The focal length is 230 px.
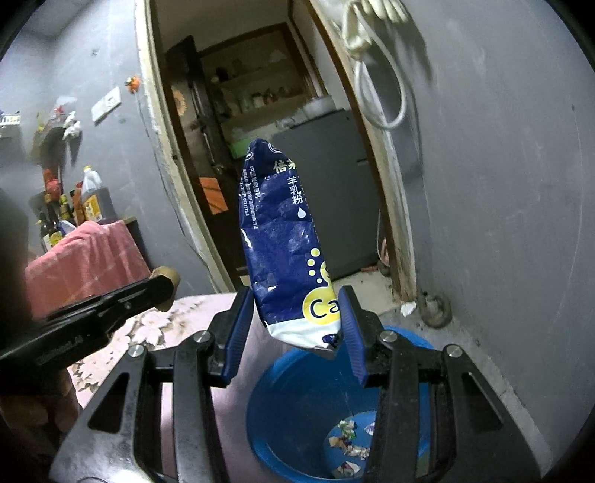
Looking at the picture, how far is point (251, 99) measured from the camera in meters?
1.747

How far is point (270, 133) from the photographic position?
1910mm

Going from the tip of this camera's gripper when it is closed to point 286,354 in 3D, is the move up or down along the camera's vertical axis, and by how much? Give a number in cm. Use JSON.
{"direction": "down", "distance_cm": 16.1}

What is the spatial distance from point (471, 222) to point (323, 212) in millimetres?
726

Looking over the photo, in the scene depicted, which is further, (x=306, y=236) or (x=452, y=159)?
(x=452, y=159)

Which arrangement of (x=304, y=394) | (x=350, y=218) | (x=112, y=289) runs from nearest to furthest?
(x=304, y=394), (x=112, y=289), (x=350, y=218)

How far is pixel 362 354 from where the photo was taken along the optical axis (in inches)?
2.80

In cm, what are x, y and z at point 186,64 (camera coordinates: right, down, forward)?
(-81.9, -131.7, 122.8)

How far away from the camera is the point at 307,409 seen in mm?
343

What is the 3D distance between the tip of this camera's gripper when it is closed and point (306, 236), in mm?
37

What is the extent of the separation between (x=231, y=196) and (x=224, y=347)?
1.540 metres

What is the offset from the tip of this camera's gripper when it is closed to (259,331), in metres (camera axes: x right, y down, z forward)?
(-0.055, 0.114, 0.208)

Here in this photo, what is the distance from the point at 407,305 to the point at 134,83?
4.662 ft

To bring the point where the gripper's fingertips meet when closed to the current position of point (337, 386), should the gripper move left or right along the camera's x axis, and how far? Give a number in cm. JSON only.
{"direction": "right", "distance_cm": 8.6}

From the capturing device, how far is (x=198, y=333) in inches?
3.05

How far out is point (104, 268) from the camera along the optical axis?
50.1 centimetres

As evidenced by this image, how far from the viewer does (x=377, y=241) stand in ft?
3.863

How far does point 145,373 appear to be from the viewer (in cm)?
5.5

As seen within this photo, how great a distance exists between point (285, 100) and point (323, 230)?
131.7 cm

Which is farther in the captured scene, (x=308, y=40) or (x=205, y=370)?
(x=308, y=40)

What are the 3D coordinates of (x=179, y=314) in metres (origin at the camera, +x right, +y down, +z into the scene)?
(-0.206, 0.142, 0.360)

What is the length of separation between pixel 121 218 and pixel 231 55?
1838mm

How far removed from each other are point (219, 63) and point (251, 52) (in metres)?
0.319

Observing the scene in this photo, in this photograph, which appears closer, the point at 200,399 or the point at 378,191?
the point at 200,399

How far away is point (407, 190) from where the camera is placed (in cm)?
72.3

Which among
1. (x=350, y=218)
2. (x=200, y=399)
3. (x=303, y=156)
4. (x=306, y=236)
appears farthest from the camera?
(x=350, y=218)

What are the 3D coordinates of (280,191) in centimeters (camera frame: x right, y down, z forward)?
(-0.8, -2.9, 14.4)
